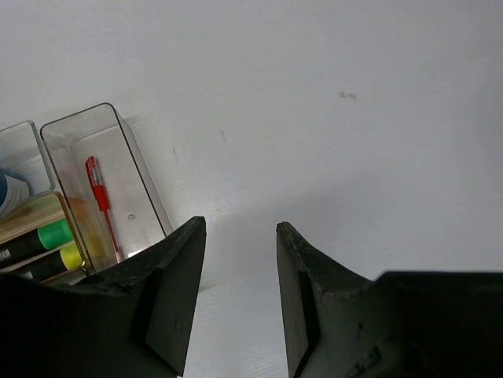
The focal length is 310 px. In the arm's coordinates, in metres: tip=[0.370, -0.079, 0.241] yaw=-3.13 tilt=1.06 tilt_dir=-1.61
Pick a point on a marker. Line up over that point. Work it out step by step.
Marker: pixel (55, 234)
Where the gripper would land: (228, 239)
Gap right in the image ≈ -0.192 m
Gap up in the image ≈ 0.002 m
Image right, in the arm's axes = (cos(yaw), sin(yaw)) = (cos(-3.13), sin(-3.13)) = (-1.000, -0.012)
Image up, in the arm's axes = (-sin(yaw), cos(yaw)) = (0.012, -1.000)
Move = gap right × image right + gap up × image up = -0.192 × (-1.000, -0.012) + 0.002 × (0.012, -1.000) = (0.192, 0.000) m
Goal = tip + move = (0.370, -0.079) + (0.192, 0.000) = (0.562, -0.079) m
Length of the move = √(0.192² + 0.000²) = 0.192 m
Lined up already (within 0.02 m)? 0.192 ≥ 0.02, so no
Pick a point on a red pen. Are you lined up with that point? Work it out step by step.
Red pen: pixel (91, 163)
Where the gripper would land: (228, 239)
Gap right in the image ≈ -0.166 m
Gap up in the image ≈ 0.087 m
Image right, in the arm's axes = (cos(yaw), sin(yaw)) = (cos(-3.13), sin(-3.13)) = (-1.000, -0.012)
Image up, in the arm's axes = (-sin(yaw), cos(yaw)) = (0.012, -1.000)
Move = gap right × image right + gap up × image up = -0.166 × (-1.000, -0.012) + 0.087 × (0.012, -1.000) = (0.167, -0.085) m
Goal = tip + move = (0.370, -0.079) + (0.167, -0.085) = (0.537, -0.164) m
Length of the move = √(0.167² + (-0.085)²) = 0.187 m
Lined up (within 0.02 m)? 0.187 ≥ 0.02, so no
